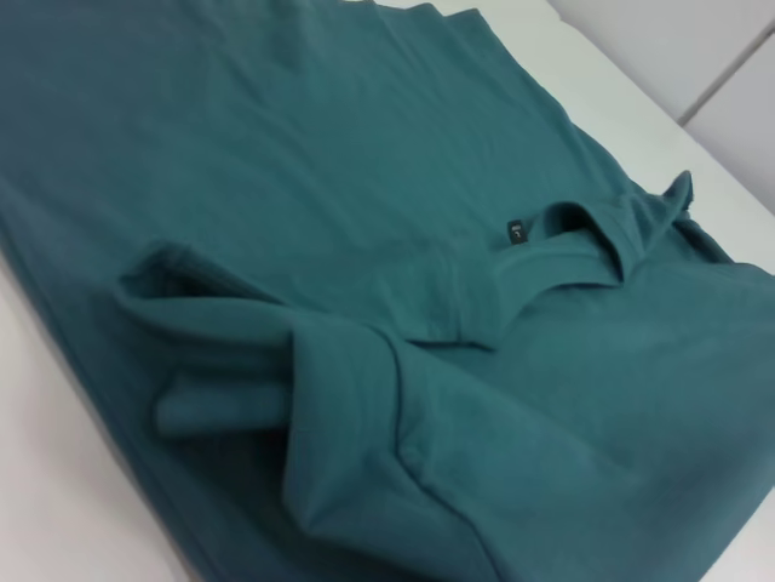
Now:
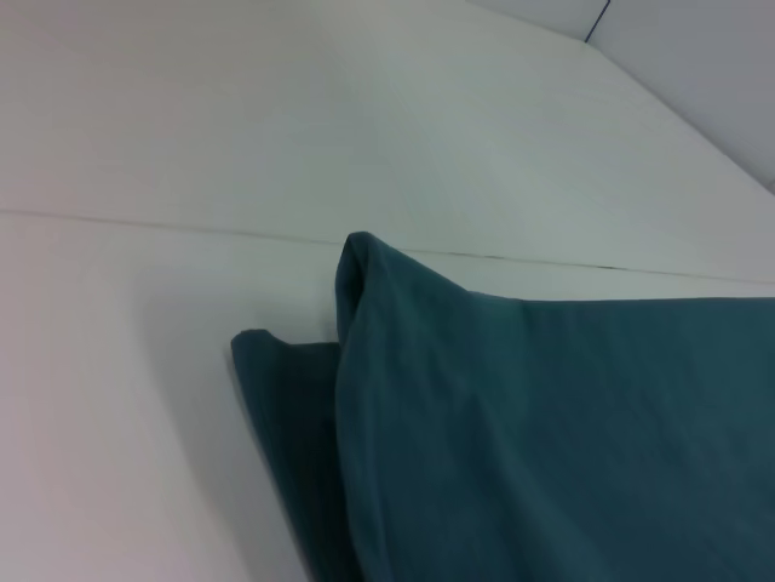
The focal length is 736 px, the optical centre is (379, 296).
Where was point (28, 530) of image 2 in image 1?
out of view
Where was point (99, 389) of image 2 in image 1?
out of view
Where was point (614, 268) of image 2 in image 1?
out of view
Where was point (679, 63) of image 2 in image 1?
out of view
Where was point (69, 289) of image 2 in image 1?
out of view
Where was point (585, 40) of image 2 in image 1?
out of view
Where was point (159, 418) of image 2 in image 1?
out of view
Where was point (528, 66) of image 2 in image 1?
out of view
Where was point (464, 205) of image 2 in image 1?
out of view
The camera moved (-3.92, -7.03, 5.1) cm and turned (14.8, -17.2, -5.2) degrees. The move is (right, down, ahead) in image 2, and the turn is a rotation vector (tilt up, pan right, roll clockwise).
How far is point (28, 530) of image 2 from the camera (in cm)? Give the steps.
Same point in image 1: out of view, so can't triangulate
Depth ≈ 22.3 cm
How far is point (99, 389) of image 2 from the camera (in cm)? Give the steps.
Same point in image 1: out of view, so can't triangulate
Depth ≈ 27.4 cm
